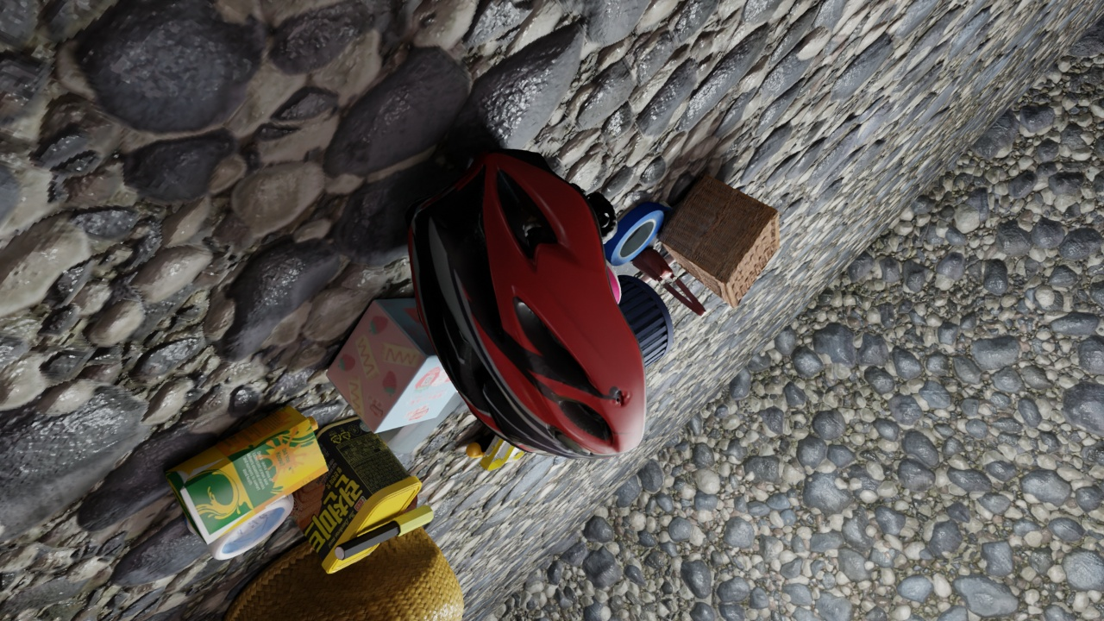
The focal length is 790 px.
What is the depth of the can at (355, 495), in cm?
83.0
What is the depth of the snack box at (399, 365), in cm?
72.3
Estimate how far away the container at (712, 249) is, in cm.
108.3
